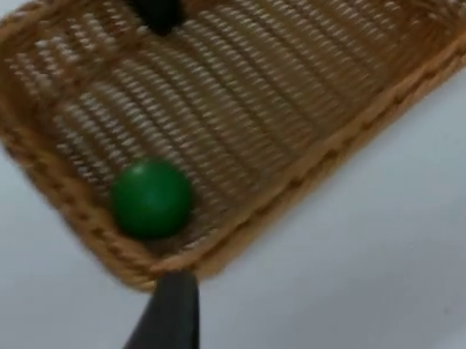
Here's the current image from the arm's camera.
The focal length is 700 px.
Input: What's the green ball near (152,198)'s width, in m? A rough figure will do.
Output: approx. 0.06 metres
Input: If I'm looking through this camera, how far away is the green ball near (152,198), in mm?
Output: approx. 448 millimetres
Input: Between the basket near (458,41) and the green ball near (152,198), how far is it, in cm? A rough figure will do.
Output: approx. 21 centimetres
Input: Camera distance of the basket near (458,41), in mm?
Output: approx. 430 millimetres
